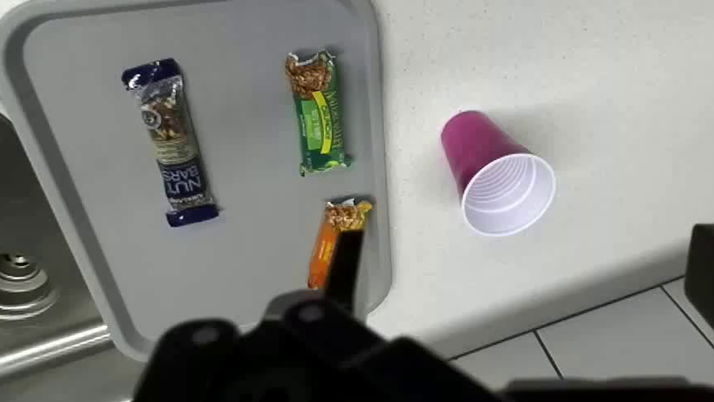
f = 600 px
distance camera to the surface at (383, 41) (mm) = 549
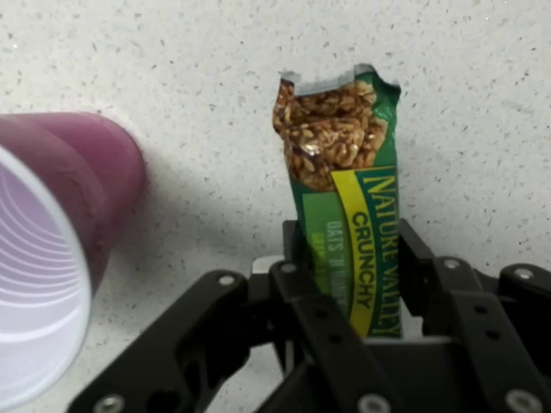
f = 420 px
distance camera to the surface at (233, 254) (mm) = 239
